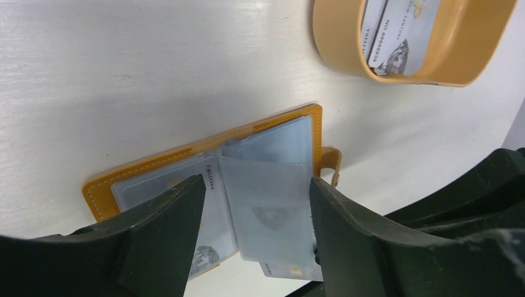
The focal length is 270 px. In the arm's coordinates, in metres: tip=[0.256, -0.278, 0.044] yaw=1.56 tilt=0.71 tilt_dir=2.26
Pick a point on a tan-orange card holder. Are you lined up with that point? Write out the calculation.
Tan-orange card holder: pixel (97, 193)
Spot straight below the gripper: (241, 167)
Error right in the picture ≈ -0.076 m
Error up in the picture ≈ 0.000 m
Picture right, in the arm's axes = (cos(yaw), sin(yaw)) = (cos(1.56), sin(1.56)) = (0.011, 1.000)
Picture up, in the arm's axes = (-sin(yaw), cos(yaw)) = (-1.000, 0.011)
Move = error right × picture right + error up × picture up = -0.076 × (0.011, 1.000) + 0.000 × (-1.000, 0.011) = (-0.001, -0.076) m
Target = tip + move = (0.256, -0.278) + (-0.001, -0.076) = (0.255, -0.354) m
Length of the move = √((-0.001)² + (-0.076)²) = 0.076 m
Lined up (within 0.02 m)? 0.076 ≥ 0.02, so no
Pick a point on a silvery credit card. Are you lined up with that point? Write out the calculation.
Silvery credit card: pixel (402, 40)
Spot straight below the gripper: (241, 167)
Error right in the picture ≈ 0.116 m
Error up in the picture ≈ 0.068 m
Picture right, in the arm's axes = (cos(yaw), sin(yaw)) = (cos(1.56), sin(1.56)) = (0.011, 1.000)
Picture up, in the arm's axes = (-sin(yaw), cos(yaw)) = (-1.000, 0.011)
Move = error right × picture right + error up × picture up = 0.116 × (0.011, 1.000) + 0.068 × (-1.000, 0.011) = (-0.067, 0.117) m
Target = tip + move = (0.256, -0.278) + (-0.067, 0.117) = (0.189, -0.161) m
Length of the move = √((-0.067)² + 0.117²) = 0.135 m
Lined up (within 0.02 m)? 0.135 ≥ 0.02, so no
